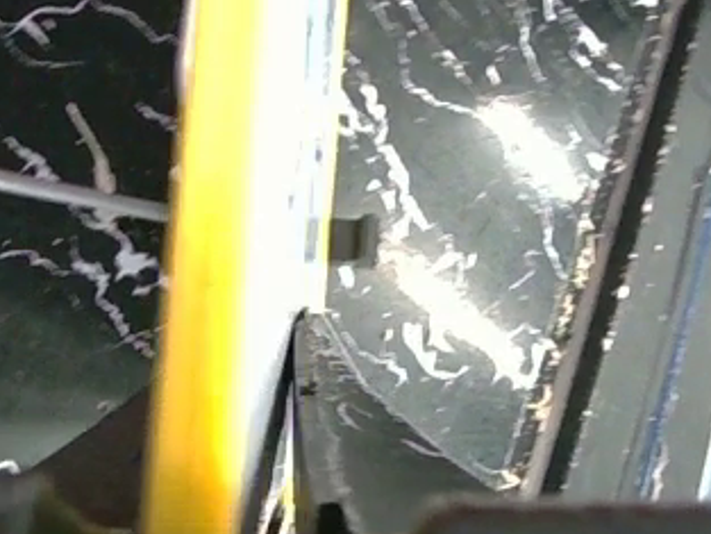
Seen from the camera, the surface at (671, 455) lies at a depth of 469 mm.
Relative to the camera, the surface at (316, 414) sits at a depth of 108 mm.
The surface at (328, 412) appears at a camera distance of 109 mm.
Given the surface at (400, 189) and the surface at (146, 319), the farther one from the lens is the surface at (400, 189).
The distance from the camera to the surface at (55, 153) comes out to 227 mm.
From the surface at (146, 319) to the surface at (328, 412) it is 150 mm.
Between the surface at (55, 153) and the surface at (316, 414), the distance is 148 mm.
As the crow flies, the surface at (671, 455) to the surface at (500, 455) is 140 mm.
